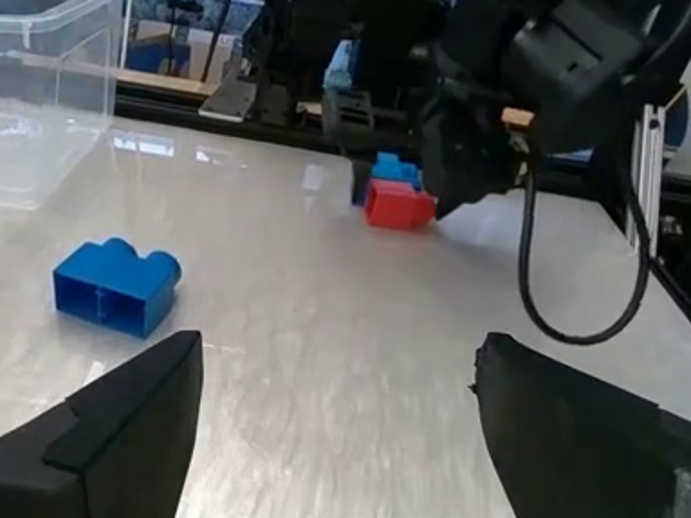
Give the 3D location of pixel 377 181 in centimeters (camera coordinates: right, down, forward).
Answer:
(2.6, -6.7, 51.6)

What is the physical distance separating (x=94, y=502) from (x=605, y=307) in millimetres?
476

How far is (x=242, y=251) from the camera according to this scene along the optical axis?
0.438 metres

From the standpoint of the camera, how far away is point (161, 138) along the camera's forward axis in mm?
583

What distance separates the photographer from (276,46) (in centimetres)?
59.1

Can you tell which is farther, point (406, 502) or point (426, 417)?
point (426, 417)

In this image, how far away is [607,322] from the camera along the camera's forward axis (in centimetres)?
46.1

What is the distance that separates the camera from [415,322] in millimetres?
410

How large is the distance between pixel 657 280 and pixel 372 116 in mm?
287

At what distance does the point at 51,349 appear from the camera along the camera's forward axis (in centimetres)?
31.4

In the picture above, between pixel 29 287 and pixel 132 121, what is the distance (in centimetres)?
29.9

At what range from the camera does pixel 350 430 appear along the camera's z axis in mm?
315

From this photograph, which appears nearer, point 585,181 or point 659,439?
point 659,439

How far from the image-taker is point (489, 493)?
0.990 ft

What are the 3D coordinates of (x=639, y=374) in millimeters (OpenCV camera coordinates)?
(193, 77, 415)

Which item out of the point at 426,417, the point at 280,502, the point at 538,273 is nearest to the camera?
the point at 280,502

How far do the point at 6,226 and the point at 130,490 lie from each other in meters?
0.406

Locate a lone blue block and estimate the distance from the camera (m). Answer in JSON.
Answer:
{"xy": [114, 284], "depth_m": 0.328}
